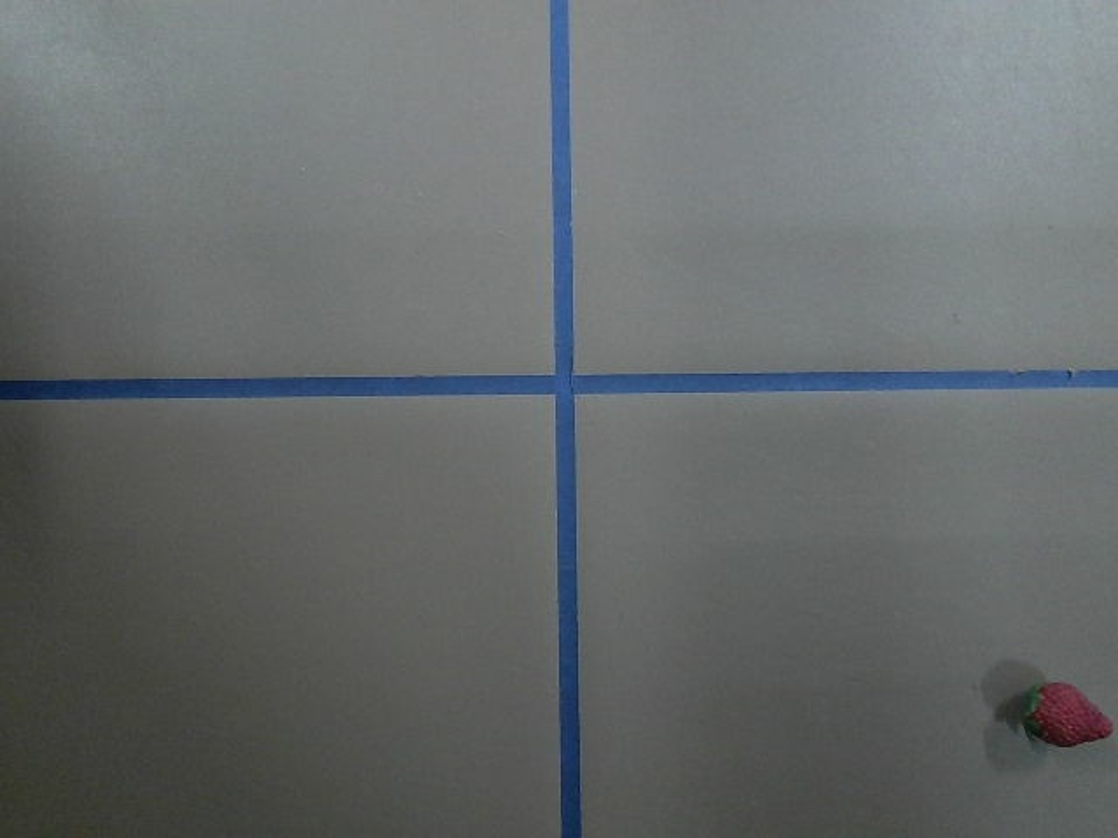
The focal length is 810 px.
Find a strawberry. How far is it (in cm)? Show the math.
Pixel: (1061, 716)
Opposite edges: (1026, 714), (1103, 714)
Span in the image = 1103 - 1026 = 77 px
Physical span ≈ 3.5 cm
Depth = focal length × physical span / span in the image = 810 × 3.5 / 77 = 36.8 cm
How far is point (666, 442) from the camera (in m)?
0.42
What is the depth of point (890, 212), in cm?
42.8
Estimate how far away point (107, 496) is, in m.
0.41
